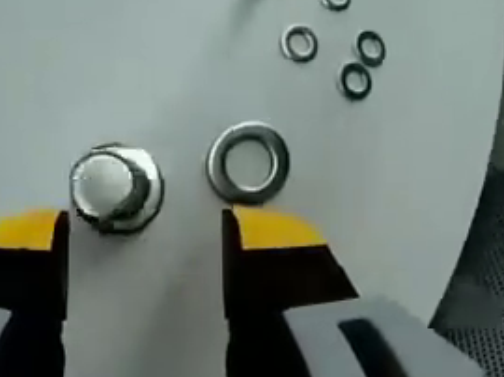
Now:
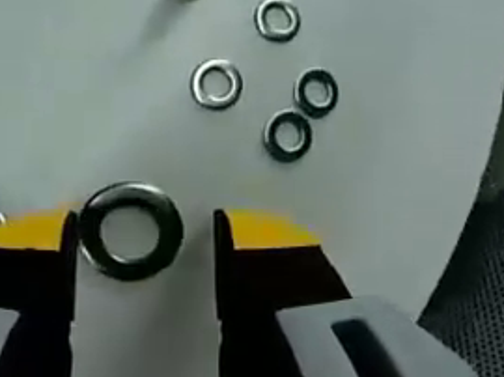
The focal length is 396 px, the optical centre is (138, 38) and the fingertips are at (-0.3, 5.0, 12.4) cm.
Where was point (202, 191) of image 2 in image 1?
[300, 125]
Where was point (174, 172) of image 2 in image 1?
[277, 112]
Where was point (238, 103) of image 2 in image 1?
[316, 57]
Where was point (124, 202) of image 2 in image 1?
[242, 139]
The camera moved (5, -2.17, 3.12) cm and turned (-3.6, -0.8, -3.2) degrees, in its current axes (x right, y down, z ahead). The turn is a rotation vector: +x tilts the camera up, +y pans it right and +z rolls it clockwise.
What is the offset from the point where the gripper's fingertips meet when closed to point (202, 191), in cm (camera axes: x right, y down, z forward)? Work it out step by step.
In image 1: (300, 125)
Lens distortion: too large to triangulate
Depth by eye ≈ 13.5 cm
Right of the camera ≈ 2.3 cm
Down from the camera ≈ 5.5 cm
Offset = (right, down, depth) - fingertips = (2.3, 5.5, 13.5) - (-0.3, 5.0, 12.4) = (2.6, 0.5, 1.1) cm
If I closed now, would that point be between the fingertips? maybe
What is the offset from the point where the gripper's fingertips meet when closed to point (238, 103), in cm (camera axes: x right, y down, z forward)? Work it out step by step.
In image 1: (316, 57)
Lens distortion: too large to triangulate
Depth by eye ≈ 14.5 cm
Right of the camera ≈ 3.8 cm
Down from the camera ≈ 2.5 cm
Offset = (right, down, depth) - fingertips = (3.8, 2.5, 14.5) - (-0.3, 5.0, 12.4) = (4.1, -2.5, 2.1) cm
If I closed now, would that point be between the fingertips? no
